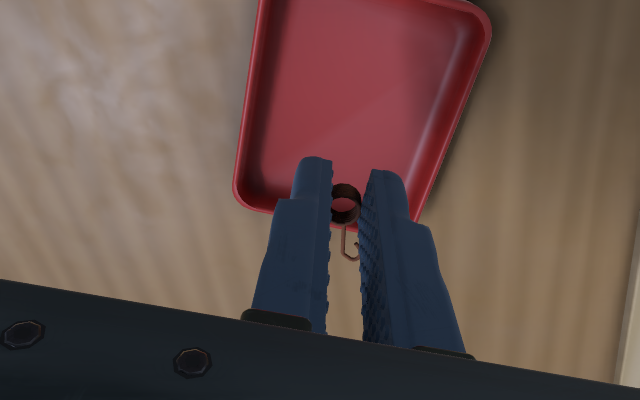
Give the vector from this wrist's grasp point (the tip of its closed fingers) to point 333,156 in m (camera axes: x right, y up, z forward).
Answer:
(-0.002, 0.018, 0.071)

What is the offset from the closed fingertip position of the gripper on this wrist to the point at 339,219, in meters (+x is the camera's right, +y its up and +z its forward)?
(-0.002, -0.010, 0.001)

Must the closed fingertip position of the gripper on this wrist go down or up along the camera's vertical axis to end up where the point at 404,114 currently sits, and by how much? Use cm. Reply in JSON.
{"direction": "up", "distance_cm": 3.6}

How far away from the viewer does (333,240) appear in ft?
0.83

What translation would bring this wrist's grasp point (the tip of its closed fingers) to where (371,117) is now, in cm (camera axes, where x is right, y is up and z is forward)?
(1.5, 3.4, 6.0)

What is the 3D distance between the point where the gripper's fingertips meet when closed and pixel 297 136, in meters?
0.07

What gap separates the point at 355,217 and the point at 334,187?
0.01 metres

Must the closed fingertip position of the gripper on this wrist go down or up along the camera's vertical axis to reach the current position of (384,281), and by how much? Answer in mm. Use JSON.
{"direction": "down", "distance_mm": 21}

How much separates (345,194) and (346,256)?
0.03m

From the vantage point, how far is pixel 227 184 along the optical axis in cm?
23.8

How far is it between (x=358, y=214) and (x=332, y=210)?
10mm

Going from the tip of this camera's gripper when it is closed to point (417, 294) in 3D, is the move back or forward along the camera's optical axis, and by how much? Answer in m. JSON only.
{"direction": "back", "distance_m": 0.056}

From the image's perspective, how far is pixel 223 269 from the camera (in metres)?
0.27

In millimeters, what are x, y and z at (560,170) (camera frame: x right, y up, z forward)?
(117, 14, 226)

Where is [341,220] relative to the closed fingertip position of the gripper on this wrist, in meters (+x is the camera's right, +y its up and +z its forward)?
(-0.001, -0.010, 0.001)

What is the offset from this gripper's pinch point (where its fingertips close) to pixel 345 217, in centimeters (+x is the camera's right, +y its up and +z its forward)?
(0.0, -0.9, 0.3)

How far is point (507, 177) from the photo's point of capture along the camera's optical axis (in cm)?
22.9

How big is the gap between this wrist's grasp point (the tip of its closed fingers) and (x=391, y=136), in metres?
0.07

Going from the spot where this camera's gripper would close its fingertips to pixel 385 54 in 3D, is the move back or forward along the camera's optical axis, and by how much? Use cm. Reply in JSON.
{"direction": "forward", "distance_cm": 4.5}

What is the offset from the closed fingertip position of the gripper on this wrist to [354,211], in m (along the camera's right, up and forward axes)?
(0.003, -0.007, 0.002)
